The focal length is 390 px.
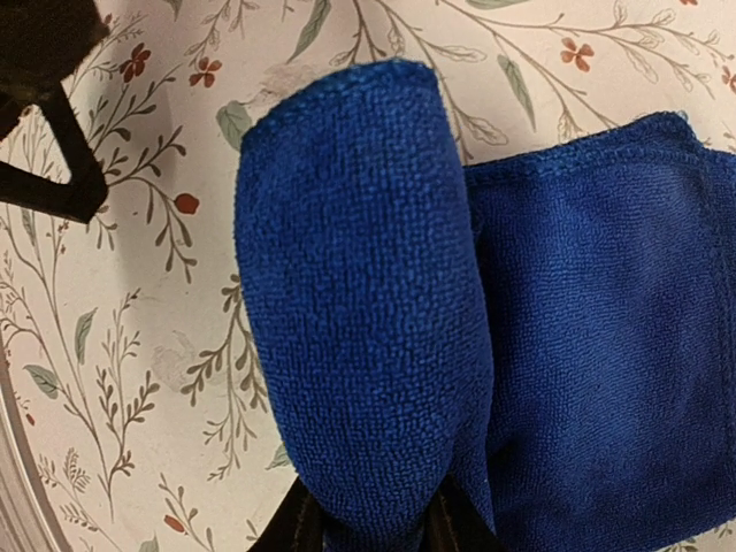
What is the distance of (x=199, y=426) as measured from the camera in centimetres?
12.7

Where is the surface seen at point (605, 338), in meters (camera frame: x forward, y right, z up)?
(0.099, 0.069, -0.019)

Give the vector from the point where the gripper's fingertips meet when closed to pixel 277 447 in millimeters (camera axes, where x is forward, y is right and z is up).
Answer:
(29, -33, -7)

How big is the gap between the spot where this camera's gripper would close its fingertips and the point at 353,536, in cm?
2.3

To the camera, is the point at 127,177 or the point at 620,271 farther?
the point at 127,177

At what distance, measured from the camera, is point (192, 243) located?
0.13m

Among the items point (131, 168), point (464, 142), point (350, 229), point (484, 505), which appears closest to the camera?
point (350, 229)

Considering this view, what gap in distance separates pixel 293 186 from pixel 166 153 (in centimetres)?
10.2

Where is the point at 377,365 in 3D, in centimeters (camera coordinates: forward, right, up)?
(6.4, 0.1, -1.5)

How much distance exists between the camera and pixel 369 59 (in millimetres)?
122

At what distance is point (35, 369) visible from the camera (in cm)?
14.4

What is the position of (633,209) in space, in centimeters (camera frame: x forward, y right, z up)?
(9.9, 7.9, 1.9)

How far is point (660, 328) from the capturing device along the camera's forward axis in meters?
0.10

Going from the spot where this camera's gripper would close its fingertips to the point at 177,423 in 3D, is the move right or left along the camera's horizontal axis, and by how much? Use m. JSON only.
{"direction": "left", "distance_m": 0.074}

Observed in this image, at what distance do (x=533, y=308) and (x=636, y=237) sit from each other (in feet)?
0.13

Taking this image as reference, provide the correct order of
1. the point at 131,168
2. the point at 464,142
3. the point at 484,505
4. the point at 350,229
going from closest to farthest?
the point at 350,229
the point at 484,505
the point at 464,142
the point at 131,168

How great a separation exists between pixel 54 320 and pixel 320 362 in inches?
6.27

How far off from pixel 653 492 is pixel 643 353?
4.9 centimetres

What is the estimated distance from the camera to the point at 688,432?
0.09 m

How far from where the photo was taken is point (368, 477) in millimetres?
67

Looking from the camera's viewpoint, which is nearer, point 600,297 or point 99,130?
point 600,297

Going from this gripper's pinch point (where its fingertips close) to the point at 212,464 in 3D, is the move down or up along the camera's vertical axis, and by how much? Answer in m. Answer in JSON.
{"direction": "down", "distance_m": 0.019}

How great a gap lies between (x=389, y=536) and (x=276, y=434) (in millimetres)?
62

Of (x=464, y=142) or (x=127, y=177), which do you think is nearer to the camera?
(x=464, y=142)

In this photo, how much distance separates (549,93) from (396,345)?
0.337ft

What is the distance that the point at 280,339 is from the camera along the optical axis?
0.07 m

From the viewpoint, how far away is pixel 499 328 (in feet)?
0.34
